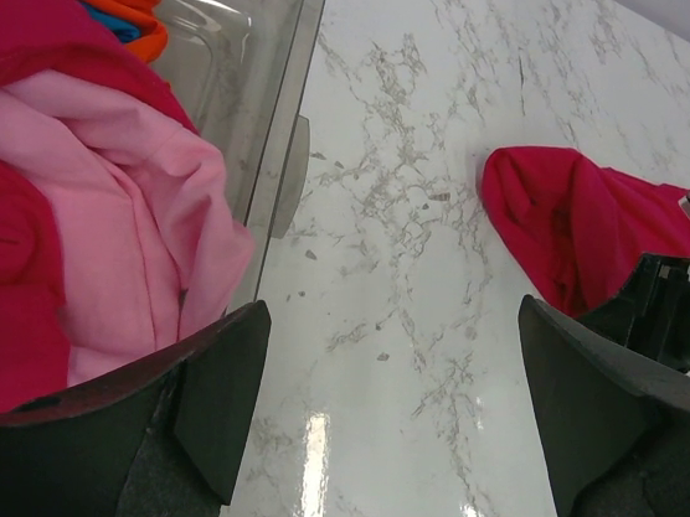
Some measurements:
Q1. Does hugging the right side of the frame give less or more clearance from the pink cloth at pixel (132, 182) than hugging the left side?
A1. More

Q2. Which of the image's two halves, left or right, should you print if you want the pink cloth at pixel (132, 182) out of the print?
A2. Right

